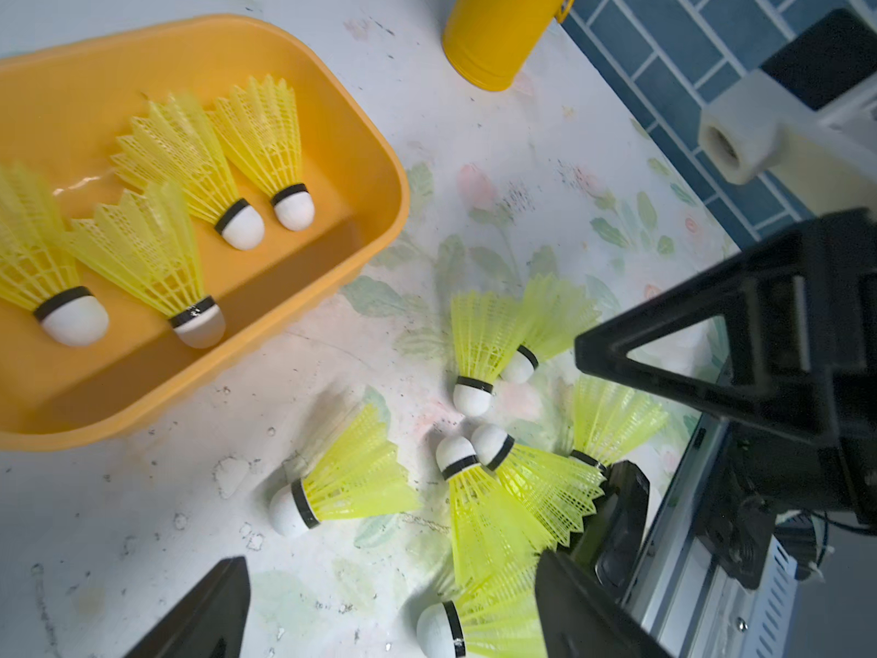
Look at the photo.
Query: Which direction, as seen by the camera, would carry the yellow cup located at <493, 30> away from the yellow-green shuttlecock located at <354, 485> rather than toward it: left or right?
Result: right
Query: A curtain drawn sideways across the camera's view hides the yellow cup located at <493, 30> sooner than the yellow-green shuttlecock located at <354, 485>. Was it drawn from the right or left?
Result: right
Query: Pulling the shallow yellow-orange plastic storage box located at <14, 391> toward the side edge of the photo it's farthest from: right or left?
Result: right
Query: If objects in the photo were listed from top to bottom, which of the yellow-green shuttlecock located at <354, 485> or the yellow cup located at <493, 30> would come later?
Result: the yellow-green shuttlecock
